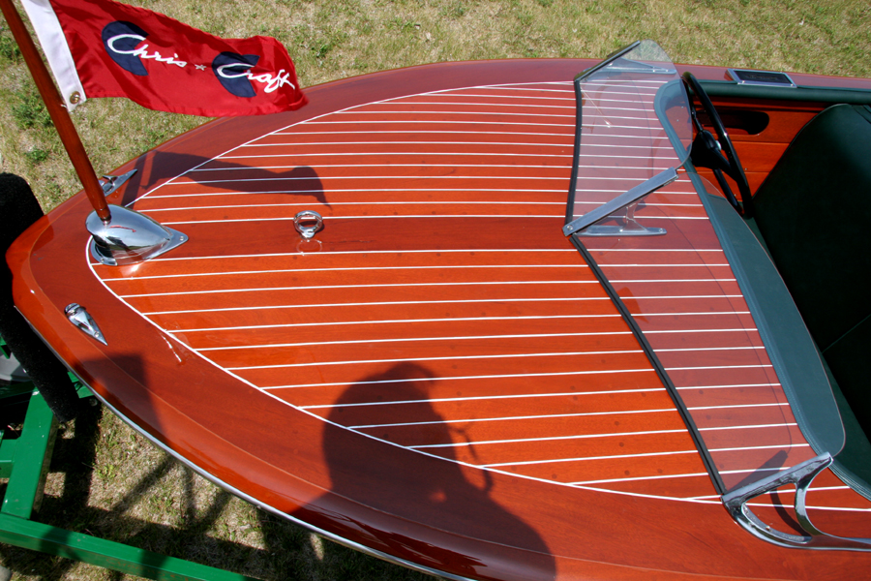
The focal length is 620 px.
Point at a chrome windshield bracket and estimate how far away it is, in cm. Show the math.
Pixel: (616, 206)
Endpoints: (566, 235), (676, 178)
Size in the image = sqrt((676 - 566)**2 + (235 - 178)**2) = 124 px
Actual size ~ 28.9 cm
Depth = focal length * actual size / size in the image = 620 * 28.9 / 124 = 144.5 cm
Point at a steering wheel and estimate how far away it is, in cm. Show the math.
Pixel: (716, 151)
Endpoints: (685, 74), (747, 217)
Size in the image = sqrt((747 - 685)**2 + (217 - 74)**2) = 156 px
Actual size ~ 40.6 cm
Depth = focal length * actual size / size in the image = 620 * 40.6 / 156 = 161.4 cm
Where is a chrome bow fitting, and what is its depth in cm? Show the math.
Pixel: (130, 237)
Endpoints: (91, 234), (187, 239)
Size in the image = sqrt((187 - 91)**2 + (239 - 234)**2) = 96 px
Actual size ~ 20.5 cm
Depth = focal length * actual size / size in the image = 620 * 20.5 / 96 = 132.4 cm
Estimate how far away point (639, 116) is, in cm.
160.5
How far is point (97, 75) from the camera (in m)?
1.090
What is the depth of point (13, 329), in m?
1.366
